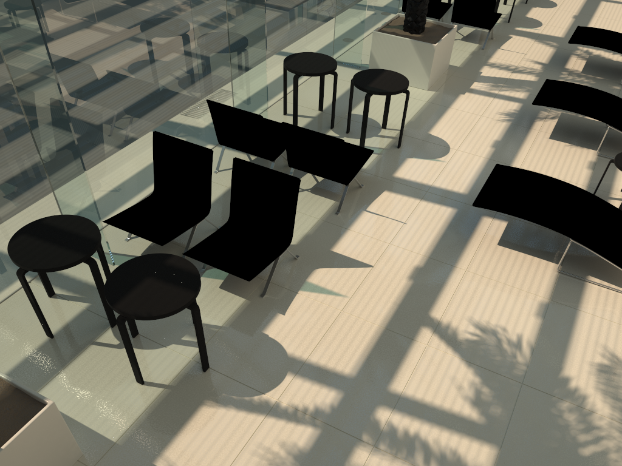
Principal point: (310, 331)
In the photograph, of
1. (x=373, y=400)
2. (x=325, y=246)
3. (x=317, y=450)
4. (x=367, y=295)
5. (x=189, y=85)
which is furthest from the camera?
(x=189, y=85)

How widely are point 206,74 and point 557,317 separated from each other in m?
4.60

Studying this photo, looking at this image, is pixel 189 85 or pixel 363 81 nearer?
pixel 189 85

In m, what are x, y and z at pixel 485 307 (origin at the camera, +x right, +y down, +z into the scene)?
(1.62, -0.22, 4.90)

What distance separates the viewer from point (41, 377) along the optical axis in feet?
13.7

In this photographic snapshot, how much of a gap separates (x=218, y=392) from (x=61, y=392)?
3.97 ft

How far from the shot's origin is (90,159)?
501cm

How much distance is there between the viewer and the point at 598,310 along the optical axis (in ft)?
16.2

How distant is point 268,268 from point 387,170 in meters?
2.30

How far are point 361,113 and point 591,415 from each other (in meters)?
5.24

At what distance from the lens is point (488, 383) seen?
4301 mm

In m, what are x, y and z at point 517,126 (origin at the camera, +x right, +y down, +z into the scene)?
(2.88, -2.86, 7.37)

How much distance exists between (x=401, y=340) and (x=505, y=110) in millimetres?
4969

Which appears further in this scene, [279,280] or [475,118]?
[475,118]

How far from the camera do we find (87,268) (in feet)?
16.6

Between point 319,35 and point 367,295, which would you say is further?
point 319,35

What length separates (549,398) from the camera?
4.22 meters

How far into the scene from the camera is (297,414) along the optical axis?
404cm

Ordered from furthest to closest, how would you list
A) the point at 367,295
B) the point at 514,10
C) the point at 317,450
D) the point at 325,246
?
the point at 514,10 → the point at 325,246 → the point at 367,295 → the point at 317,450

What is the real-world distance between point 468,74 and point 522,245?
4398mm

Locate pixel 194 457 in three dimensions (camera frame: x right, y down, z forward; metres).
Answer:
(-0.83, 0.90, 3.76)

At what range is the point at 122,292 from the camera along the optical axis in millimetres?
3763

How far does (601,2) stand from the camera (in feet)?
37.4
